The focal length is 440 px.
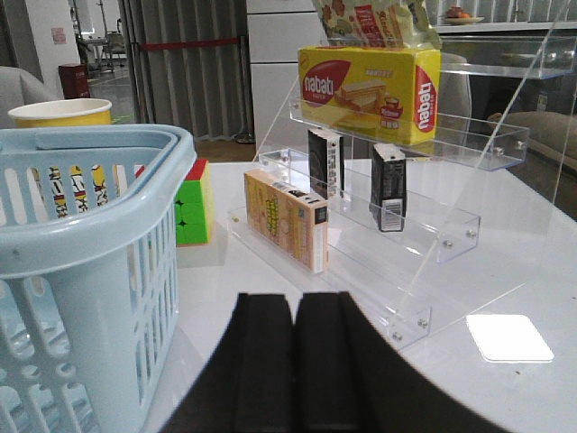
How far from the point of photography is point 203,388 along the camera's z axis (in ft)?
0.254

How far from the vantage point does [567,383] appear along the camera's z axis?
13.60 inches

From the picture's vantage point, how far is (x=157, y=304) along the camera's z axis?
0.331 m

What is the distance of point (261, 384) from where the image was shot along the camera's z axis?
8.0 cm

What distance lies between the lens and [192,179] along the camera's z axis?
551mm

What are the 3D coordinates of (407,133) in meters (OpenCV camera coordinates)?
(0.124, -0.073, 0.453)

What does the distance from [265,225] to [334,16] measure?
0.271 m

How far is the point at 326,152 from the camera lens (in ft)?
1.604

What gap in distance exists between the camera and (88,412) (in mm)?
280

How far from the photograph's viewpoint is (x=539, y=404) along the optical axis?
0.328 metres

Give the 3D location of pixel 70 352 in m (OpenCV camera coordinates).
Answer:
(-0.119, 0.081, 0.247)

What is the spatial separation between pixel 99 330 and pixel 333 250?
341 mm

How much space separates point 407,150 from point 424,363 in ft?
0.686

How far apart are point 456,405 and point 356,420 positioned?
0.055 feet

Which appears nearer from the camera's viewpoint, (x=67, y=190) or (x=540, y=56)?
(x=540, y=56)

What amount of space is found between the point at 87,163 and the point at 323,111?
0.285 meters

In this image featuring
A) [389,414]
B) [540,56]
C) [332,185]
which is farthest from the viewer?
[332,185]

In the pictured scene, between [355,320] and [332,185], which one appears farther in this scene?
[332,185]

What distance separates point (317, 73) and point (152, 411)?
40.2 centimetres

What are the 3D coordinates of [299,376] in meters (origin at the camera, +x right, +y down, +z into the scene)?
(0.003, 0.033, 0.085)

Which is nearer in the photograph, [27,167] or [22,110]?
[27,167]

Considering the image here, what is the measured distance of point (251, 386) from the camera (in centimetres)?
8.0

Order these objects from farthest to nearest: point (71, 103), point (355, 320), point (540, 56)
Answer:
point (71, 103) > point (540, 56) > point (355, 320)
